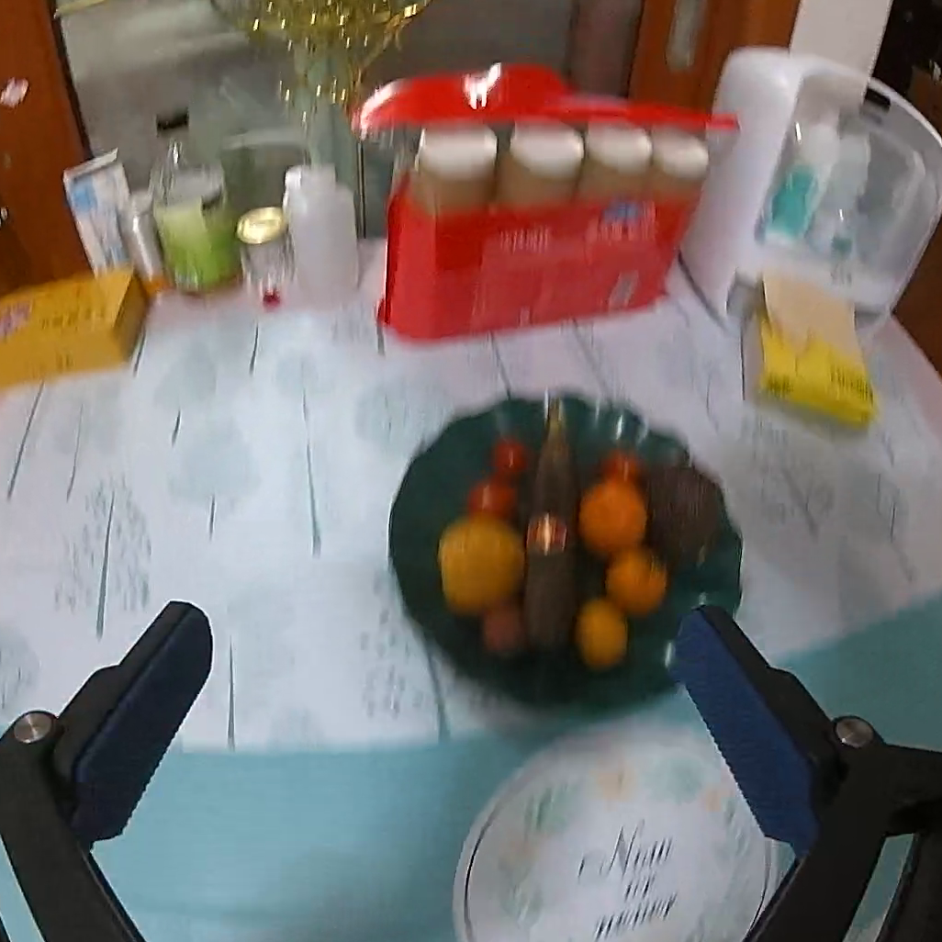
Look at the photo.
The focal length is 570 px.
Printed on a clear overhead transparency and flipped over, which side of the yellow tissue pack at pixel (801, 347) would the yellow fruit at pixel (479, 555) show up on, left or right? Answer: right
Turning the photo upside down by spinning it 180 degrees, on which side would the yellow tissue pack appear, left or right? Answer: left
